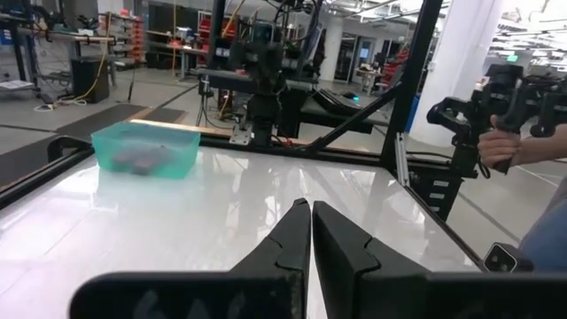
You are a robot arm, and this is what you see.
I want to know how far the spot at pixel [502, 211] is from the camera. ~215.4 cm
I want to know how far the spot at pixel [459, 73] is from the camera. ~342.0 cm
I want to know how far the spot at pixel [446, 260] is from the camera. ~43.8 cm
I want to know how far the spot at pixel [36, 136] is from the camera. ~216.6 cm
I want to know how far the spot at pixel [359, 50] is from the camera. ~366.2 cm
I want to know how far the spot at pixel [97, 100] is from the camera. ~305.7 cm
